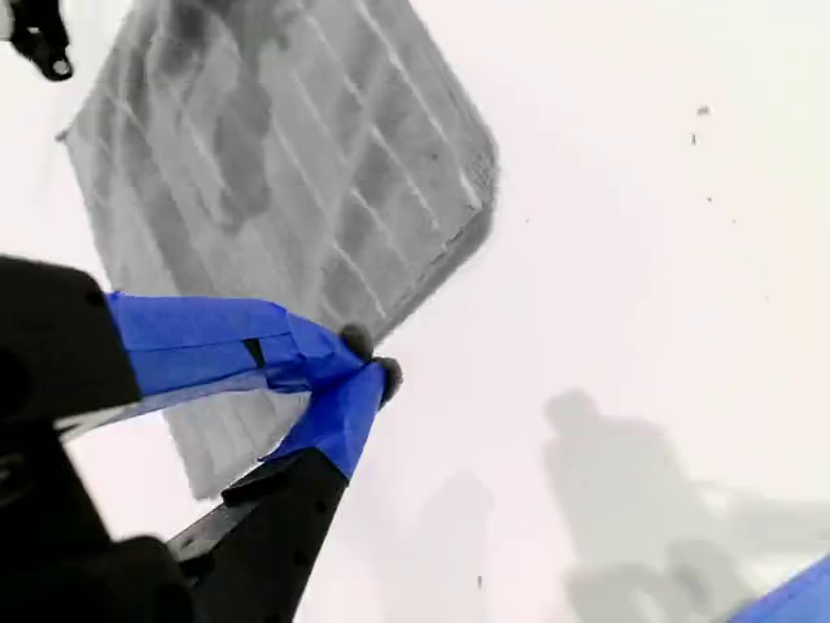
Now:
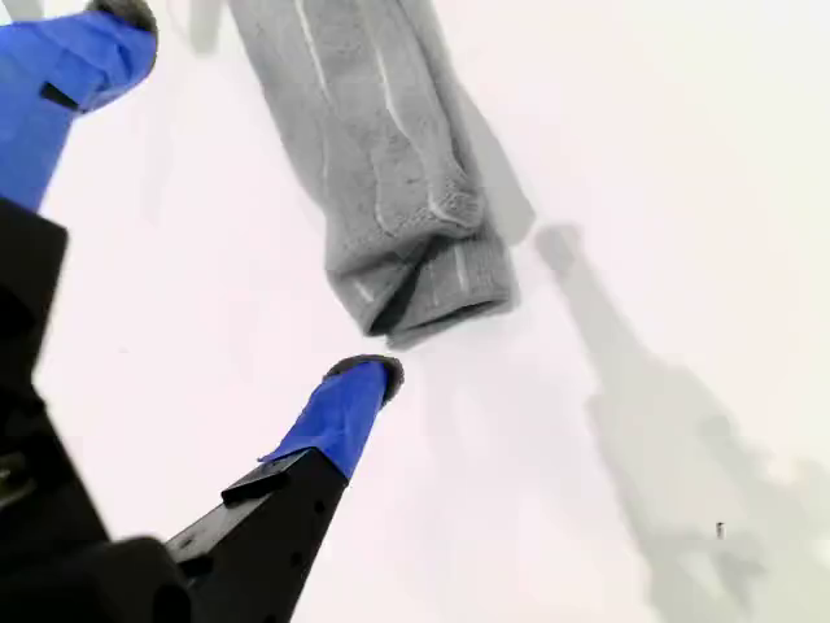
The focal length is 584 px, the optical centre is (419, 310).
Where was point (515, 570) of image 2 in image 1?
out of view
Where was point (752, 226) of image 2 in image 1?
[519, 369]
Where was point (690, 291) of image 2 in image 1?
[477, 411]
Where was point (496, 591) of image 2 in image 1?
out of view
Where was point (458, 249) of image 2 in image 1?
moved
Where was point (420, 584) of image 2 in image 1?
out of view
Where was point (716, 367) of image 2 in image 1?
[489, 476]
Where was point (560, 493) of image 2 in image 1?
[371, 567]
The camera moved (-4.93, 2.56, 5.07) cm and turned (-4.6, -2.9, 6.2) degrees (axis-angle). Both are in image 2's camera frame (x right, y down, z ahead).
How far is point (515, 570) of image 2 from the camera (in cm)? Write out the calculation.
Match in image 1: out of view, so can't triangulate
Depth by eye ~ 22.7 cm
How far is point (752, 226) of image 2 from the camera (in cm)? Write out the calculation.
Match in image 1: (519, 369)
Lens distortion: small
With the camera's turn undone = (519, 369) rotated by (4.6, 2.9, -6.2) degrees = (553, 310)
Parallax in x = 553 - 752 = -199 px
Pixels from centre = 553 - 419 = 134 px
Depth = (focal length * move right - pixels from centre * move ahead) / parallax = (584 * (-4.93) - 134 * 5.07) / (-199) = (-2879.12 - 679.38) / (-199) = -3558.5 / (-199) = 17.9 cm
